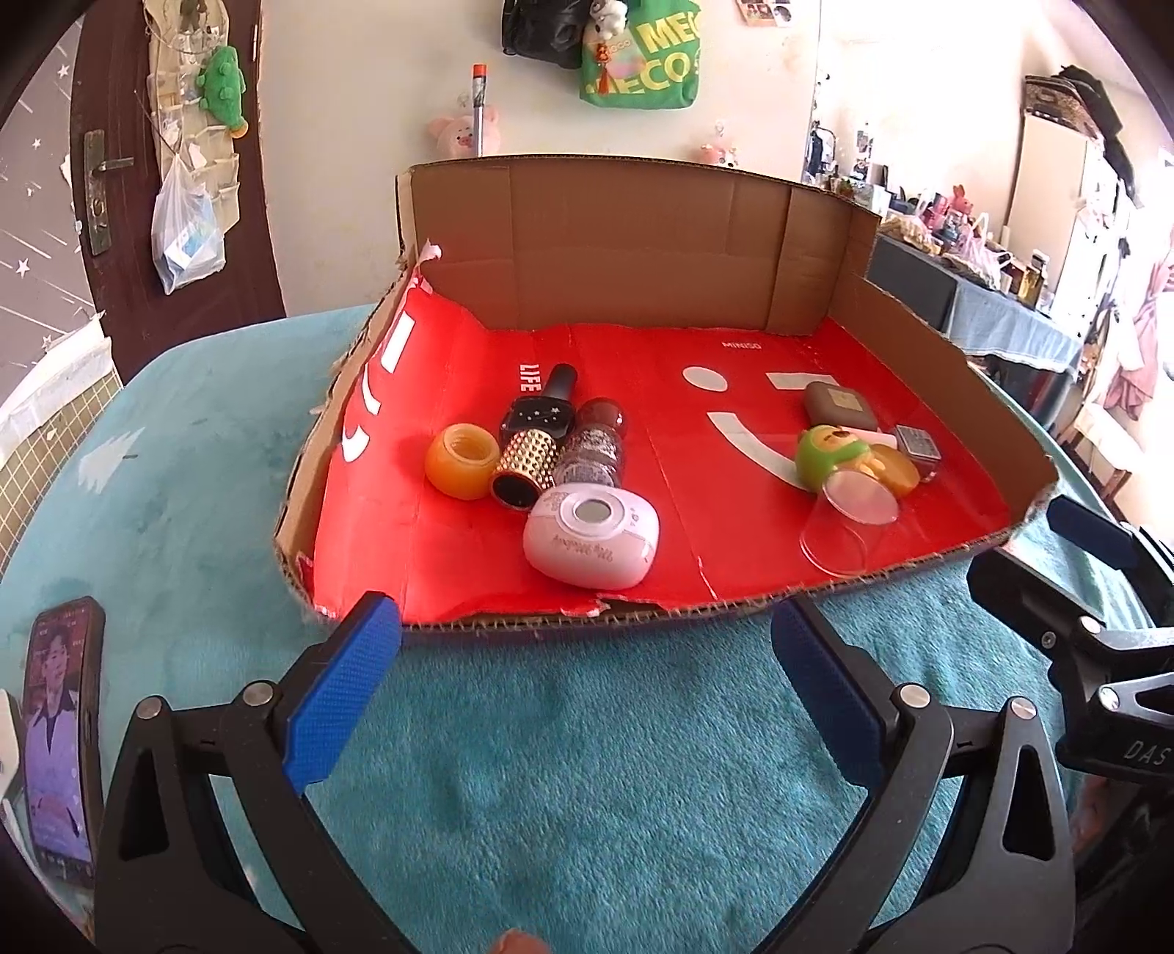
How far off is the orange jar from whoever took this picture (m)? No need to be exact. -> 0.19
What's the minimum gripper opening that fits around the orange jar (m)? No need to be exact. -> 0.03
Compared to 0.025 meters, is the pink case wider? -> yep
Estimate how far the pink case at pixel (591,540) lies from the orange jar at pixel (463,463) in the physical scene. [m] No need to be exact. -> 0.07
